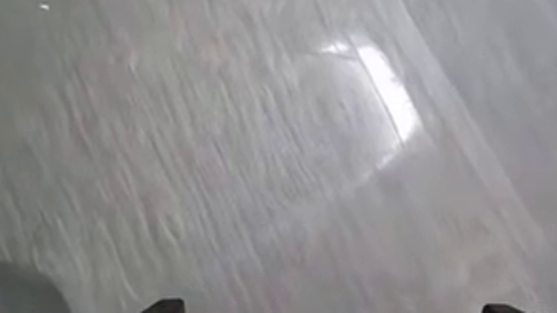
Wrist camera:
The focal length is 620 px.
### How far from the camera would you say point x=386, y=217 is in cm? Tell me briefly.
Roughly 25.4 centimetres from the viewpoint.

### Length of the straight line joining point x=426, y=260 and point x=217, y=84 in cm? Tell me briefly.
About 11.4 centimetres, straight-line.

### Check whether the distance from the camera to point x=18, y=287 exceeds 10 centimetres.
Yes.

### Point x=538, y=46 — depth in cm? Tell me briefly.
Approximately 26.3 centimetres.

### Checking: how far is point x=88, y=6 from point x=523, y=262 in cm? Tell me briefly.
~21.2 centimetres

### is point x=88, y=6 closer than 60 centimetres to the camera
Yes.

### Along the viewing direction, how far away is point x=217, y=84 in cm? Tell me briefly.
26.5 centimetres from the camera.

